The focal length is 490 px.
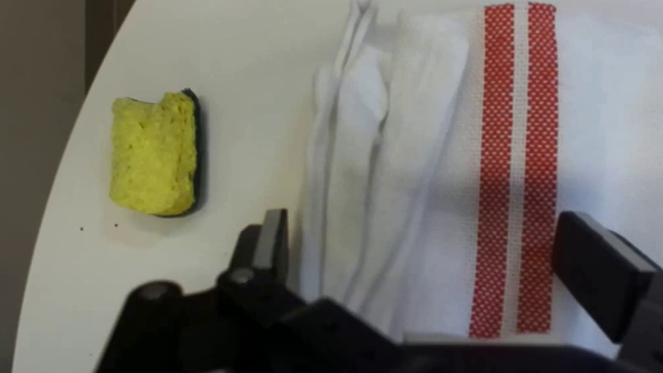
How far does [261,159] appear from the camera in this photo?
0.874 feet

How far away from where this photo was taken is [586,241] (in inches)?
5.67

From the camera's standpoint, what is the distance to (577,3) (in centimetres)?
20.7

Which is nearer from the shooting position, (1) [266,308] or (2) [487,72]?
(1) [266,308]

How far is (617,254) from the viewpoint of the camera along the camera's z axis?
0.13m

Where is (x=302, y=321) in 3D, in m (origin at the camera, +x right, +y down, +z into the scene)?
(-0.006, 0.026, 0.094)

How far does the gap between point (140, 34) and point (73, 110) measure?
46.88 inches

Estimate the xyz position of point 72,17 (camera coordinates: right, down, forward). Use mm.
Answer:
(-725, -473, 1346)

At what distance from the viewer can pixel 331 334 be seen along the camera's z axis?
0.09 m

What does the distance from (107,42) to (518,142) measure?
1.53 meters

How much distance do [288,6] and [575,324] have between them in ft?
0.67

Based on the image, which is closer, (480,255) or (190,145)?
(480,255)

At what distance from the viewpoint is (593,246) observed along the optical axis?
0.14 m

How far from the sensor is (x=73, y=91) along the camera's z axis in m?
1.33

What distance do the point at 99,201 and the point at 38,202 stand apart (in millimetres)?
1086

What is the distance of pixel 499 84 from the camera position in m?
0.18

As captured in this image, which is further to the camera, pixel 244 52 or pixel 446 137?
pixel 244 52
